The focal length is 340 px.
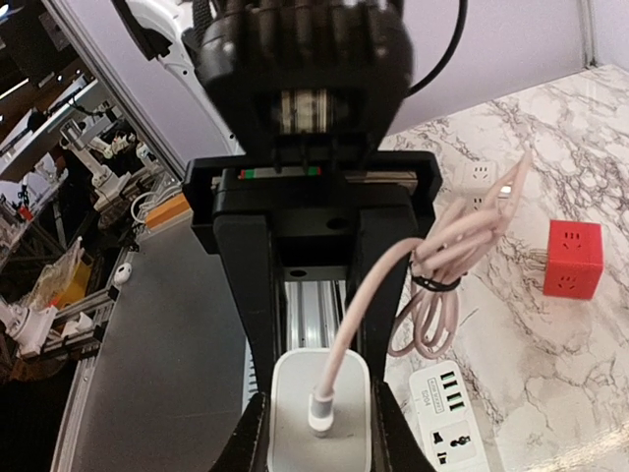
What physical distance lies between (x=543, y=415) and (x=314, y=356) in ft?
0.917

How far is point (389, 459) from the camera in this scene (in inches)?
2.37

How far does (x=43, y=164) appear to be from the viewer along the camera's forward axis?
2.814m

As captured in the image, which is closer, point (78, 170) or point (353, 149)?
point (353, 149)

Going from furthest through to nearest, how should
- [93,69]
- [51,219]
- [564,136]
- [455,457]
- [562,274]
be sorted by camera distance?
[51,219], [93,69], [564,136], [562,274], [455,457]

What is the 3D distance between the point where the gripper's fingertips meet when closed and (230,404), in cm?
34.5

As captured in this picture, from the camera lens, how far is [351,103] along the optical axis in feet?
0.200

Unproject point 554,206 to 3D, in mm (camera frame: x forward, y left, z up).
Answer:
(360, -323, 36)

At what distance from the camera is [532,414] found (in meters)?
0.231

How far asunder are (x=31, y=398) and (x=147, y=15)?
87.8 centimetres

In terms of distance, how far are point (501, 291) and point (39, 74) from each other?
103.5cm

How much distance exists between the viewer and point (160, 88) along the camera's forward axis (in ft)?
2.030

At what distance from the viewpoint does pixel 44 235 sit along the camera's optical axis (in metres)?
2.624

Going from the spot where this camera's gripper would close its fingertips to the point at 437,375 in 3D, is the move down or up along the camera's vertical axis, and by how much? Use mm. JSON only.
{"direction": "down", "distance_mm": 77}

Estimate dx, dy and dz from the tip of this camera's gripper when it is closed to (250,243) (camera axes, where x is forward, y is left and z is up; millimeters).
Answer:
(18, 20, 49)

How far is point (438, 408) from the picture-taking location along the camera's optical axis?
25.5 cm

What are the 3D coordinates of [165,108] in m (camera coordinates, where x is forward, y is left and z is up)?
(0.649, 0.301, 0.268)

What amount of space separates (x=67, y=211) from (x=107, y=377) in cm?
324.2

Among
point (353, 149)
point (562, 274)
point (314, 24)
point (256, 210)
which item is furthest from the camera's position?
point (562, 274)

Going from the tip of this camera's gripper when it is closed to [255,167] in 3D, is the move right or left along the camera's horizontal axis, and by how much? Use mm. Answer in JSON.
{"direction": "left", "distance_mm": 20}

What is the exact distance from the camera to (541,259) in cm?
32.7

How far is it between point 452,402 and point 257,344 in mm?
231

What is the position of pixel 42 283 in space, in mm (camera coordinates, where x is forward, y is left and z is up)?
(1008, 999, -186)

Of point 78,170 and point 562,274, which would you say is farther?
point 78,170

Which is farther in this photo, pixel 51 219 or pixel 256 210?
pixel 51 219

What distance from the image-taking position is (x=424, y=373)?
285 millimetres

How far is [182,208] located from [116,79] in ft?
1.152
